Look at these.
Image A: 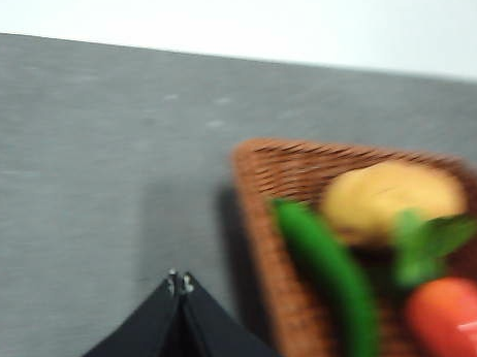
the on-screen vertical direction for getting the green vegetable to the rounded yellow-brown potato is up
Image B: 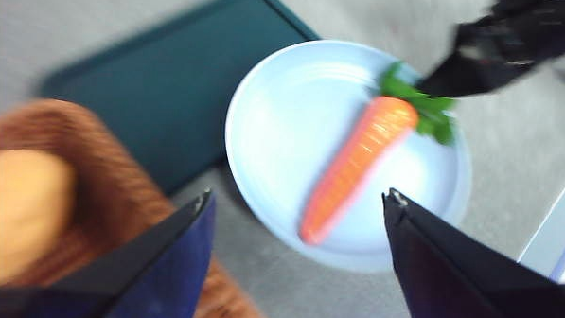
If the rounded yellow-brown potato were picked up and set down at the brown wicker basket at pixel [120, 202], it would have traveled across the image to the right.
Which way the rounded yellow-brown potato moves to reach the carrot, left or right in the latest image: right.
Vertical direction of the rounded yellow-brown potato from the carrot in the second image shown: down
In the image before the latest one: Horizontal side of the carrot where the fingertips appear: left
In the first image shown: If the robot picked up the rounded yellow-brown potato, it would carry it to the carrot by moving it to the right in the frame.
